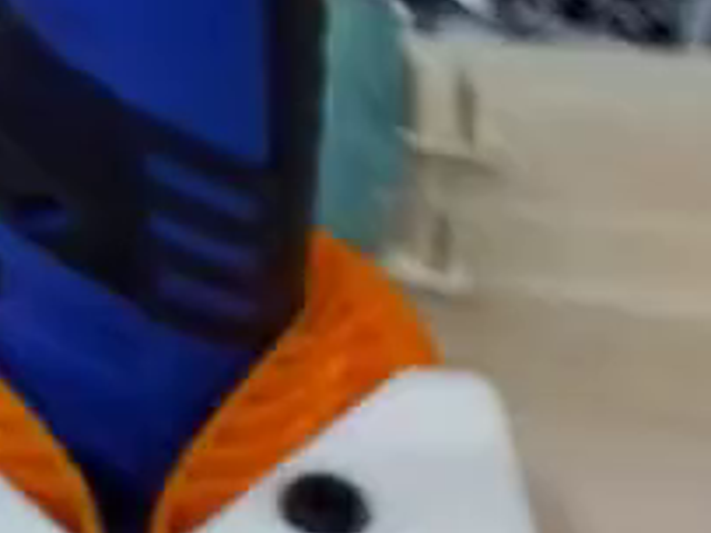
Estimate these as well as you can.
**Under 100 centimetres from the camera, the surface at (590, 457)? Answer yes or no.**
Yes

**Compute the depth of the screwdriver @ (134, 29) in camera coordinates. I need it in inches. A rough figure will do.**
6 inches

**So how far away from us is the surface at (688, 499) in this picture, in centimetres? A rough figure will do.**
56 centimetres

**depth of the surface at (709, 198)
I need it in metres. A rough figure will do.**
0.61 metres

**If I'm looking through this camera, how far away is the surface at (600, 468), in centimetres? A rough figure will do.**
56 centimetres

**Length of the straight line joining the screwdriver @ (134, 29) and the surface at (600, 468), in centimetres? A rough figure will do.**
45 centimetres

